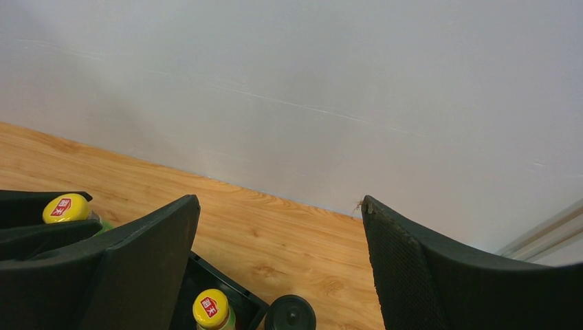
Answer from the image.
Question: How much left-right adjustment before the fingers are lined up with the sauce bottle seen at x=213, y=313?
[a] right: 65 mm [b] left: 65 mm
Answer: [b] left: 65 mm

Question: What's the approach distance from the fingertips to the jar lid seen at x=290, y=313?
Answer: 11 mm

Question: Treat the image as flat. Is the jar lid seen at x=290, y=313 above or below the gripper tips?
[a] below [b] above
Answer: [a] below

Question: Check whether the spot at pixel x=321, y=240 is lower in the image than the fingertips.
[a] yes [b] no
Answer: [a] yes

